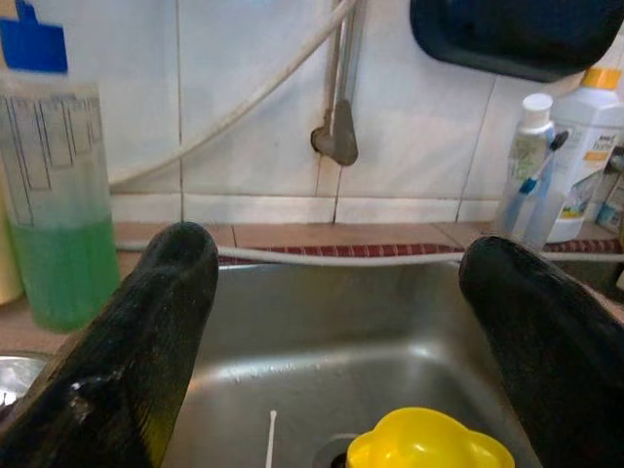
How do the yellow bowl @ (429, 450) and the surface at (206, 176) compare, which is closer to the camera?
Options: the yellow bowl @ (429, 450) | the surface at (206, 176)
the yellow bowl @ (429, 450)
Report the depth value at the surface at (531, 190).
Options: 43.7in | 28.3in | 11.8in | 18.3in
18.3in
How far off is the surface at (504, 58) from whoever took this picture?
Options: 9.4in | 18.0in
18.0in
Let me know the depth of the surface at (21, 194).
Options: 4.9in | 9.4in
9.4in
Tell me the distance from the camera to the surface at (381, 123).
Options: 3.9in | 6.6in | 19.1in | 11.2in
19.1in
